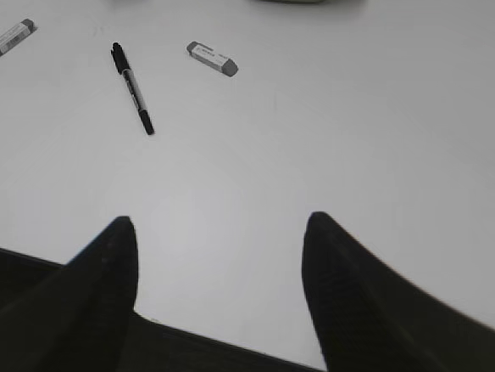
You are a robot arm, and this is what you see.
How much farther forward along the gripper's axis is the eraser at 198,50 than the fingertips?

380 millimetres in the pointing direction.

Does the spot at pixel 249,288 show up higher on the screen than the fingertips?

No.

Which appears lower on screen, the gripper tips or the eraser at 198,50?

In the picture, the gripper tips appear lower than the eraser at 198,50.

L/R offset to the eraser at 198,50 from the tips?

Looks like 18 millimetres to the left.

